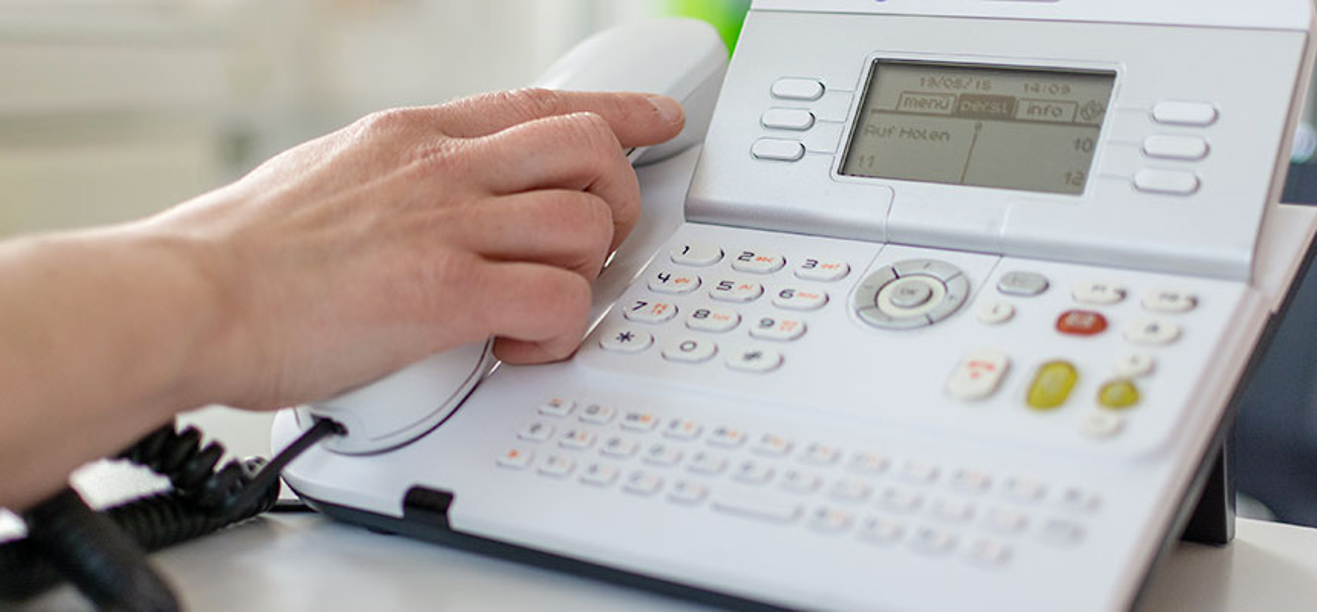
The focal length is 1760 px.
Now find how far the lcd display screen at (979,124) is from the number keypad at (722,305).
Around 9.7 cm.

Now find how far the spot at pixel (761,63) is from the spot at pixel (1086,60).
Around 10.8 cm.

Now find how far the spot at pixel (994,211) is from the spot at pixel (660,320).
Around 10.4 cm.

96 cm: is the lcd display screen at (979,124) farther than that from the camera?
No.

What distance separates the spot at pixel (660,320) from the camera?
Around 52.7 cm.

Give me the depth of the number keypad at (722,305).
Around 52.5 cm.

